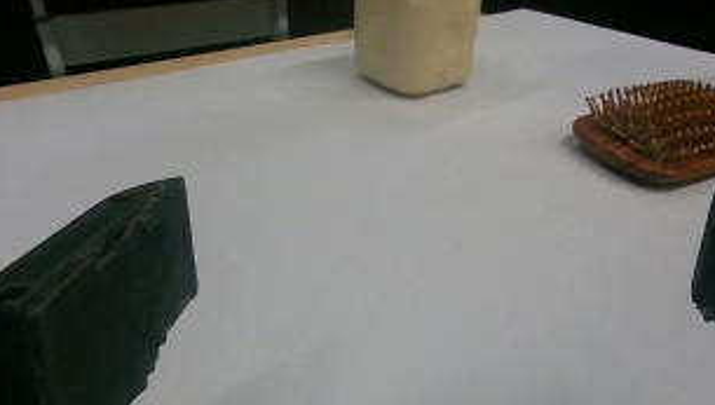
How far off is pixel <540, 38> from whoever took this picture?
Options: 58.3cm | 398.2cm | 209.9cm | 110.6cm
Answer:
58.3cm
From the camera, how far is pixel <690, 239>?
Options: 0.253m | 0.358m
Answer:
0.253m
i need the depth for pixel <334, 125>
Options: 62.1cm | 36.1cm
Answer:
36.1cm
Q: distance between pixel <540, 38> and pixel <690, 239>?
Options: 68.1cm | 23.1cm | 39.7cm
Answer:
39.7cm
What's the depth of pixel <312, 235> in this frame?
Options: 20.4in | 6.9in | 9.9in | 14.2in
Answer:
9.9in
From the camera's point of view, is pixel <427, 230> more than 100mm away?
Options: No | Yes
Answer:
Yes
